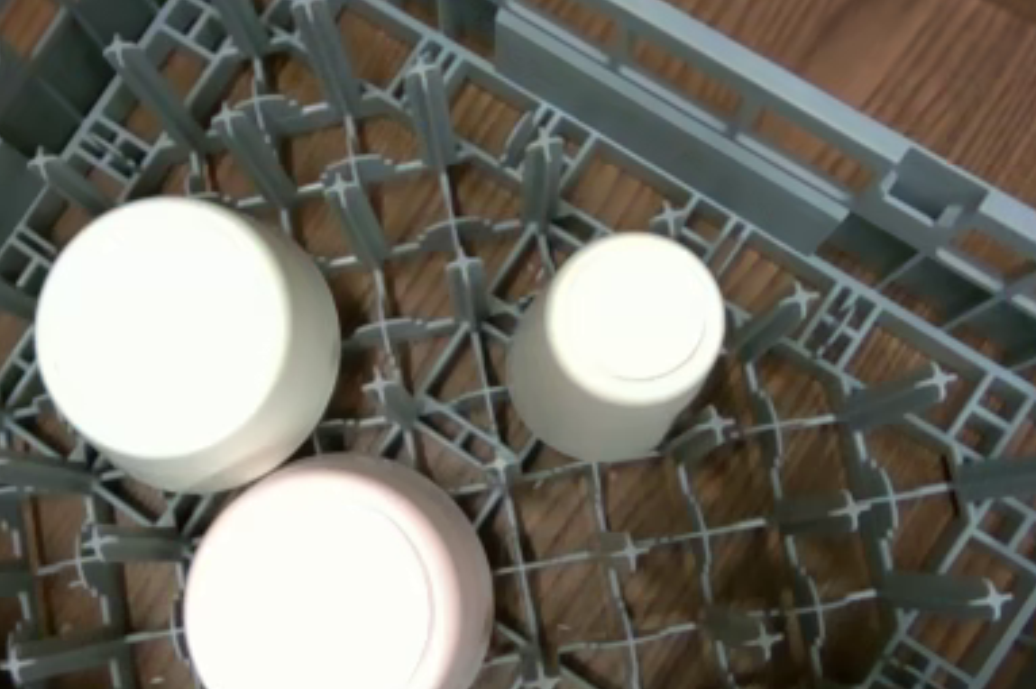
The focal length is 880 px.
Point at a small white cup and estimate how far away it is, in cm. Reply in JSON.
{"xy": [626, 344], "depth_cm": 27.8}
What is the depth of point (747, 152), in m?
0.339
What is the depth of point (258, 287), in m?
0.319
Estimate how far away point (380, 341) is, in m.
0.389
